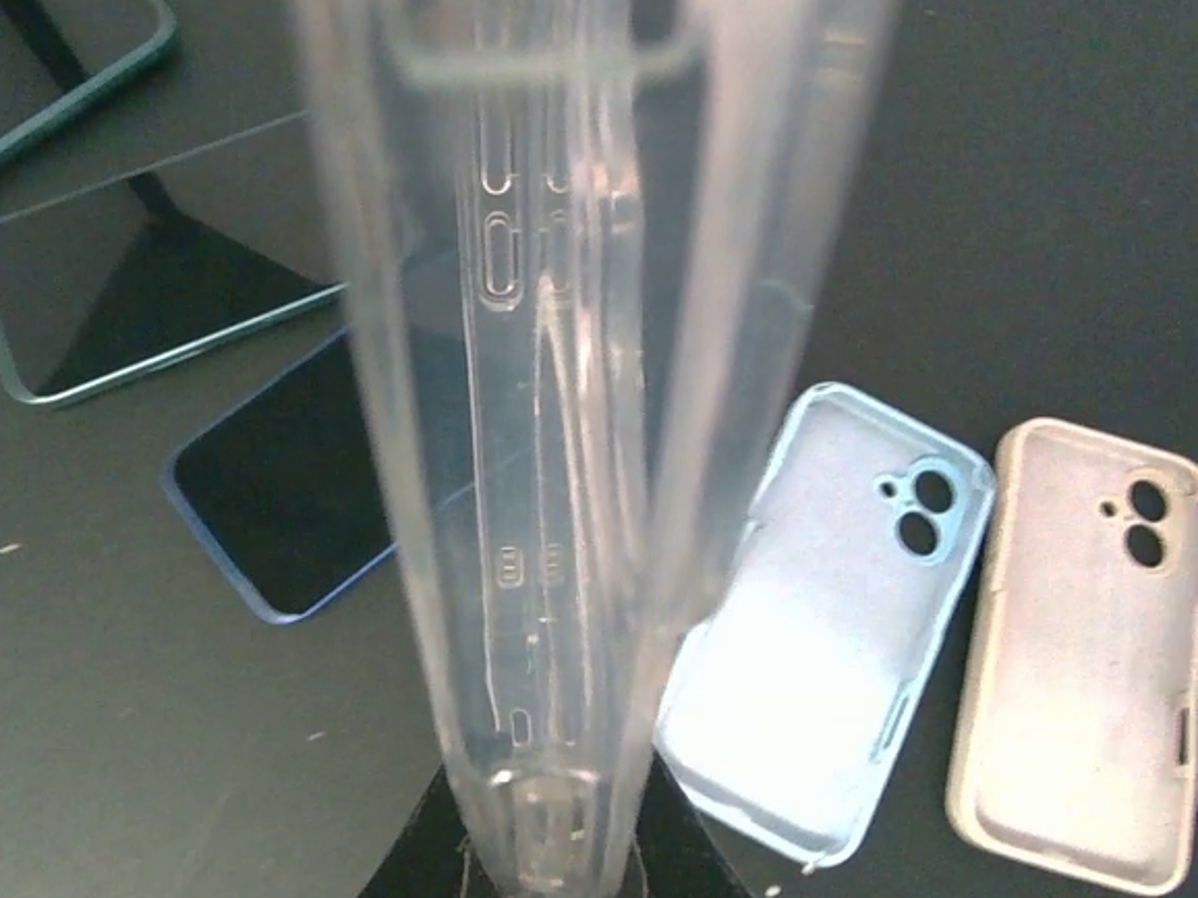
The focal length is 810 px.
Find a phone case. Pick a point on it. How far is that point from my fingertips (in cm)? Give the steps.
Where the fingertips would meet: pixel (550, 768), depth ~ 9.6 cm
Phone case: pixel (1070, 772), depth ~ 27.0 cm
Ahead = object depth - fingertip depth = 27.0 - 9.6 = 17.4 cm
Right of the fingertips ~ 18.0 cm
Down from the fingertips ~ 6.3 cm
Distance = sqrt(ahead**2 + right**2 + down**2) = sqrt(17.4**2 + 18.0**2 + 6.3**2) = 25.8 cm
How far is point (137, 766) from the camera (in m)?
0.25
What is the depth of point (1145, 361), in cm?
31.0
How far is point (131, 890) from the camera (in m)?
0.24
